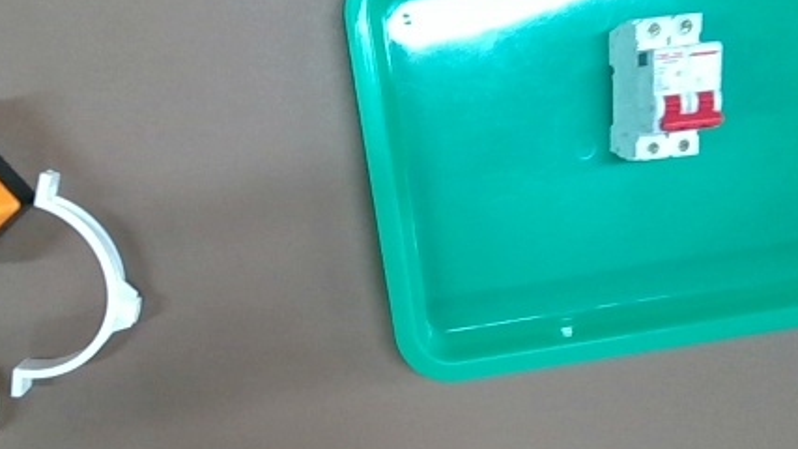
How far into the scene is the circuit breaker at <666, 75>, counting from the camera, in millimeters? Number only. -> 380
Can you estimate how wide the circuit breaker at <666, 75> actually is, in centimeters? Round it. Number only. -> 6
